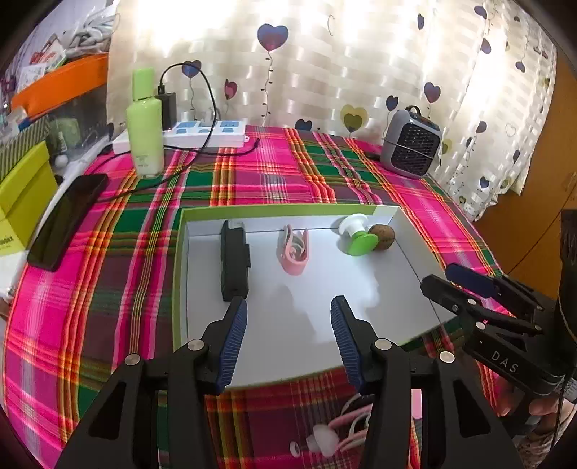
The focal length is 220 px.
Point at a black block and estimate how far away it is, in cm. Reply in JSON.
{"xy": [234, 262], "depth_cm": 16.3}
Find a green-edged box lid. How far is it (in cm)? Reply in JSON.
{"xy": [179, 260], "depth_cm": 15.5}
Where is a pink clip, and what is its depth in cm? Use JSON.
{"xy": [294, 249], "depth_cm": 19.4}
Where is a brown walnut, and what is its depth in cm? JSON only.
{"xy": [382, 237], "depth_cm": 21.7}
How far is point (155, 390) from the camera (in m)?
0.061
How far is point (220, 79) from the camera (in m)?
0.368
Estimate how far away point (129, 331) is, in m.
0.132
